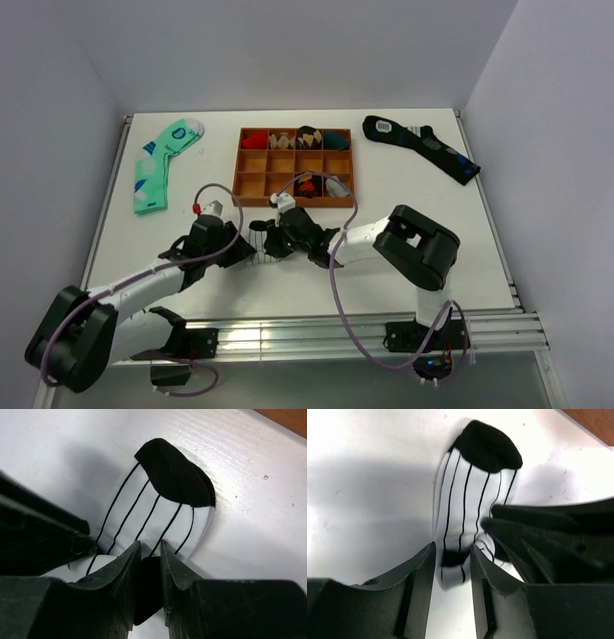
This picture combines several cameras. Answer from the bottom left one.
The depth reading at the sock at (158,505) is 14 centimetres.
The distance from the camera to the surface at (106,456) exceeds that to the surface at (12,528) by 7 centimetres.
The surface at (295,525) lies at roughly 12 centimetres from the camera.
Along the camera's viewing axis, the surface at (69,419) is 19 centimetres out.
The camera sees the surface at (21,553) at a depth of 11 centimetres.
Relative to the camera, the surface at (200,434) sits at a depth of 14 centimetres.
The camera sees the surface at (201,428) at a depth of 14 centimetres.
